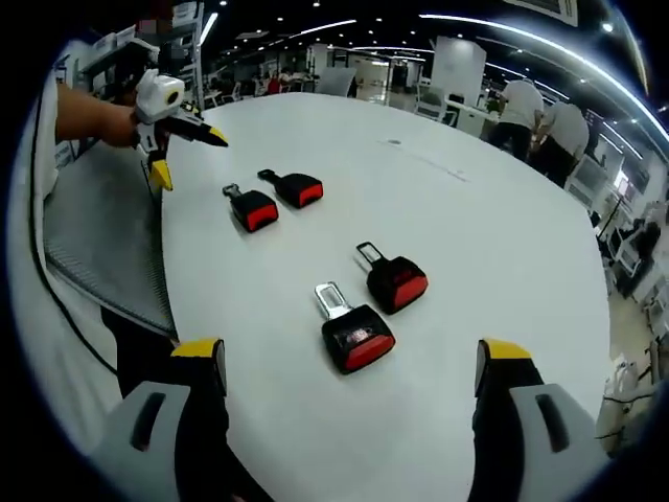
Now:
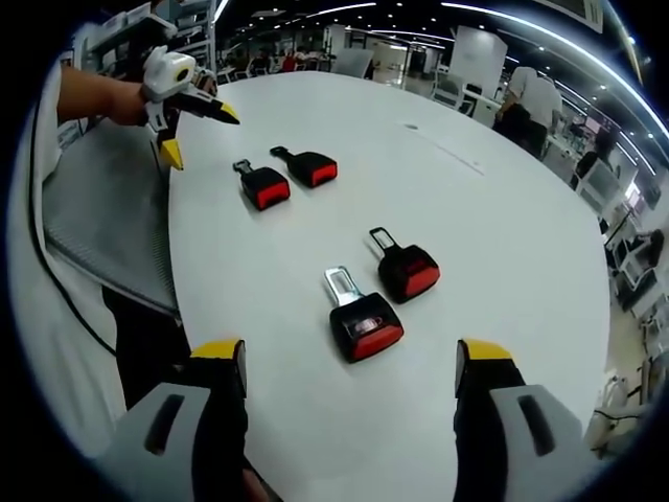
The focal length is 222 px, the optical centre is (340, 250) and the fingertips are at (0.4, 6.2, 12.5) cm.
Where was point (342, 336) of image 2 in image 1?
[334, 348]
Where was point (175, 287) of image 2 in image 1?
[170, 307]
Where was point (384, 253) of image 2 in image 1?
[371, 266]
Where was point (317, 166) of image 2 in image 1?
[303, 187]
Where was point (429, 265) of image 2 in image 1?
[416, 274]
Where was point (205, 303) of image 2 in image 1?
[200, 322]
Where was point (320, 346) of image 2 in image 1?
[313, 359]
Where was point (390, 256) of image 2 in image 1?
[378, 269]
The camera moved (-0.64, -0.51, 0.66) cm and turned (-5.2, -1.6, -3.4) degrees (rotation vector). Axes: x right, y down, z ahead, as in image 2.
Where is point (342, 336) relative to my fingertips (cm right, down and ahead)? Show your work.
In image 1: (334, 348)
Lens distortion: too large to triangulate
Depth ~ 16.6 cm
Right of the camera ~ 0.1 cm
Down from the camera ~ 6.8 cm
Offset = (right, down, depth) - fingertips = (0.1, 6.8, 16.6) - (0.4, 6.2, 12.5) = (-0.3, 0.6, 4.1) cm
Between the fingers? no
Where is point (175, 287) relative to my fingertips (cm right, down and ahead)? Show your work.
In image 1: (170, 307)
Lens distortion: too large to triangulate
Depth ~ 19.4 cm
Right of the camera ~ -18.4 cm
Down from the camera ~ 4.1 cm
Offset = (right, down, depth) - fingertips = (-18.4, 4.1, 19.4) - (0.4, 6.2, 12.5) = (-18.8, -2.1, 6.9) cm
Between the fingers? no
